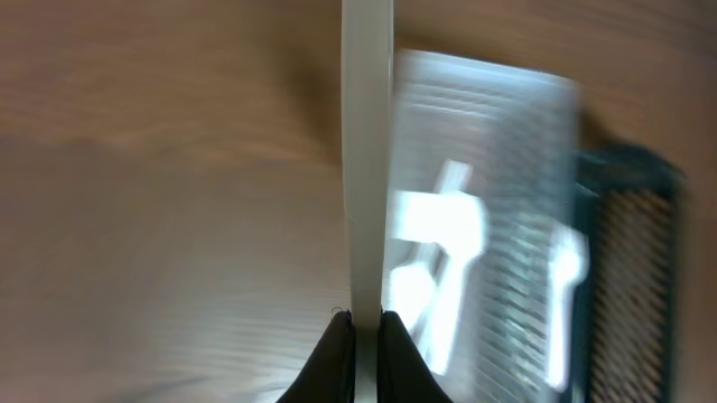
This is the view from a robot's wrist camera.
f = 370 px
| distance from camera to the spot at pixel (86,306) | 282 millimetres |
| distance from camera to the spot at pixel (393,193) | 332 millimetres |
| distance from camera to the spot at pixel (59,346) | 278 millimetres |
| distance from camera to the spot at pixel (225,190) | 306 millimetres |
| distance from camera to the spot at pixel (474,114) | 351 millimetres |
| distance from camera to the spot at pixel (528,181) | 357 millimetres |
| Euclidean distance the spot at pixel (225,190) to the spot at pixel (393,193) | 146 millimetres |
